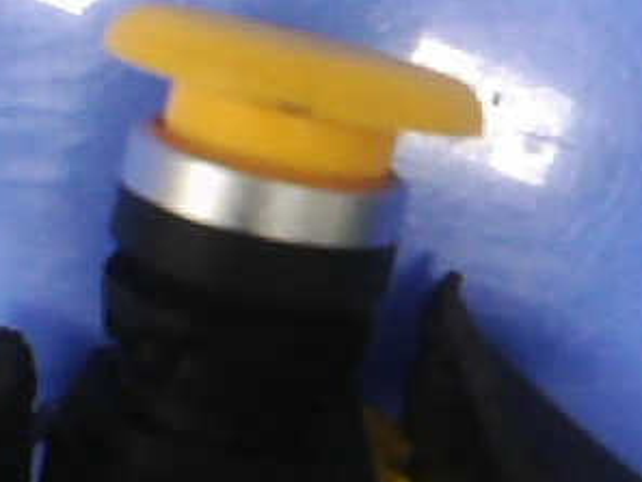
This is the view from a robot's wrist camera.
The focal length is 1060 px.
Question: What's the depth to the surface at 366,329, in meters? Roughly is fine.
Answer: 0.11 m.

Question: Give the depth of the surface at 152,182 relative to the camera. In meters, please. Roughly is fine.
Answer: 0.10 m.

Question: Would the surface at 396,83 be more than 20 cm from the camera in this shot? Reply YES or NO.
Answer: NO.

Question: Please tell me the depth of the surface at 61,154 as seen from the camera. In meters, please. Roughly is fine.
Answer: 0.13 m.

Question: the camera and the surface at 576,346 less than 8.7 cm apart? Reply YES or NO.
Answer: NO.

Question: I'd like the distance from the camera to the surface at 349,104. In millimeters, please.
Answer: 100 mm.

